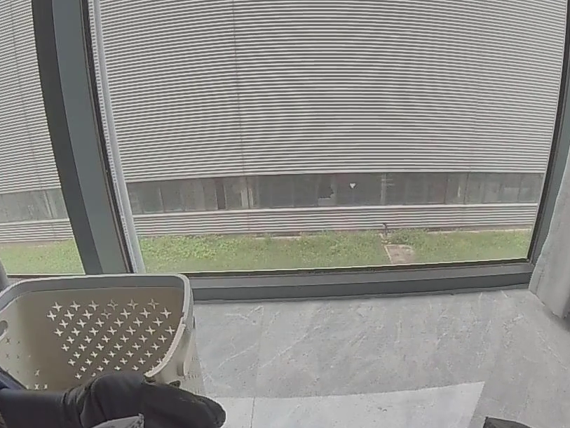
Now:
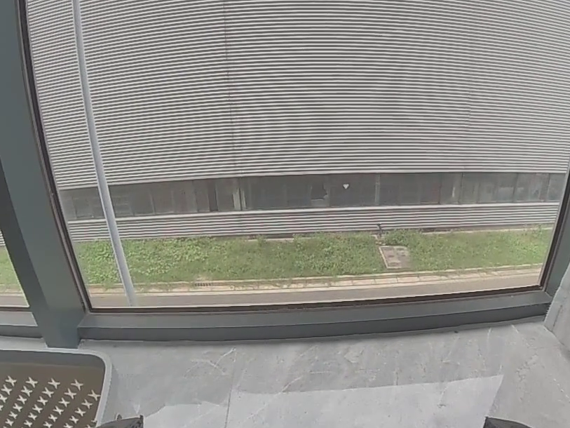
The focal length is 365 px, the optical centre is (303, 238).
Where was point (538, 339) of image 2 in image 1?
[523, 302]
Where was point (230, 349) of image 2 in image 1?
[257, 306]
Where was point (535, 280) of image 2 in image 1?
[522, 256]
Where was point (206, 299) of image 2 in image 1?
[236, 265]
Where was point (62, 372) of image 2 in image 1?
[141, 293]
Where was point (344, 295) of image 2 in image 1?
[355, 262]
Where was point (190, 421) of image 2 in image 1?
[226, 359]
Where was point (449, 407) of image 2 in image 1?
[444, 349]
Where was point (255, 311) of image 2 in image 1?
[278, 275]
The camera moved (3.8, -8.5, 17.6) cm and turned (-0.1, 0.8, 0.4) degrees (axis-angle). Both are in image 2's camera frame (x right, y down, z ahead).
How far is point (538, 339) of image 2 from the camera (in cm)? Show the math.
Same point in image 1: (523, 302)
Lens distortion: too large to triangulate
Depth by eye: about 90.8 cm
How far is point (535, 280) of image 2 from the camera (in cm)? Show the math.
Same point in image 1: (522, 256)
Lens distortion: too large to triangulate
Depth by eye: about 105.6 cm
